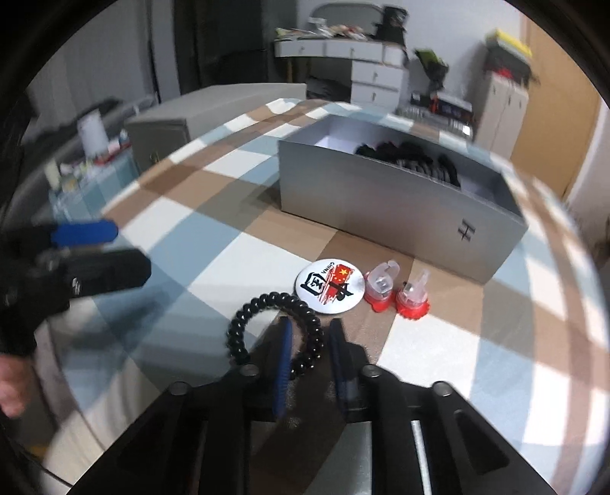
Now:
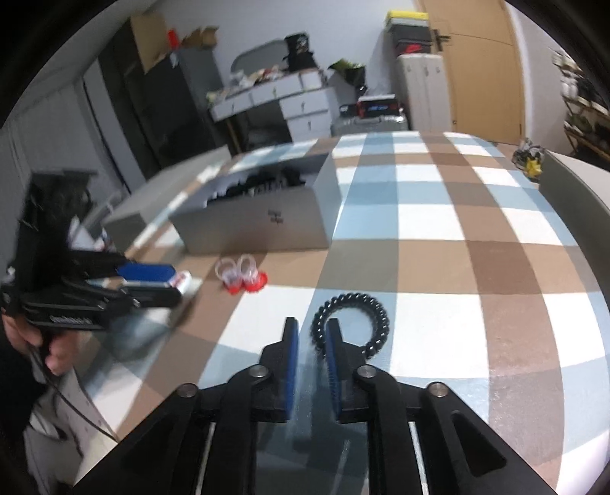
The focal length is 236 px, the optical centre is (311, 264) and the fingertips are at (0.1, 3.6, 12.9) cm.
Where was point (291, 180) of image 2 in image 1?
[452, 177]
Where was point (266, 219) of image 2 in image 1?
[449, 225]
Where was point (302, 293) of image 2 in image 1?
[467, 338]
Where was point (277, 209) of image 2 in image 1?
[473, 223]
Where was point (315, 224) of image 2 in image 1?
[498, 259]
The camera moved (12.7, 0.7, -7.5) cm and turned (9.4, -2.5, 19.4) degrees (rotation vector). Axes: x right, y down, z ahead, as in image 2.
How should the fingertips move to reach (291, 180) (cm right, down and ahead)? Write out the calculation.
Match in image 1: (452, 177)
Lens distortion: too large to triangulate
Depth ≈ 25.4 cm
Right of the camera ≈ -2.3 cm
Down from the camera ≈ -9.5 cm
From the fingertips = (right, down, depth) − fingertips = (-2.3, -9.5, 25.4) − (0.1, 3.6, 12.9) = (-2.4, -13.1, 12.5) cm
If I closed now, would that point be between the fingertips? no
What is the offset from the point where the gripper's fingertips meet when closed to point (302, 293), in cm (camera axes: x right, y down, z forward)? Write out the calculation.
Match in image 1: (467, 338)
Lens distortion: too large to triangulate
Depth ≈ 18.5 cm
Right of the camera = (x − centre x) × depth / focal length = (302 − 311) × 18.5 / 236 = -0.7 cm
Down from the camera = (y − centre y) × depth / focal length = (293 − 264) × 18.5 / 236 = 2.3 cm
From the fingertips = (right, down, depth) − fingertips = (-0.7, 2.3, 18.5) − (0.1, 3.6, 12.9) = (-0.8, -1.3, 5.6) cm
If I closed now, would that point be between the fingertips? no
